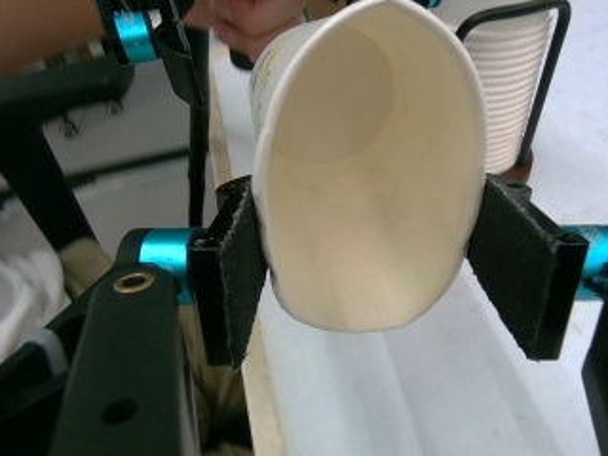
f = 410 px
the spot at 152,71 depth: 2199 millimetres.
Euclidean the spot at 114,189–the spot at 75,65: 1137 millimetres.
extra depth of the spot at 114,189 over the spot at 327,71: 1381 millimetres.
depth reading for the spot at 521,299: 84 millimetres.
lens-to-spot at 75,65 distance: 460 millimetres.
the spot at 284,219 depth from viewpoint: 126 millimetres.
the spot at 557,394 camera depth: 193 millimetres.
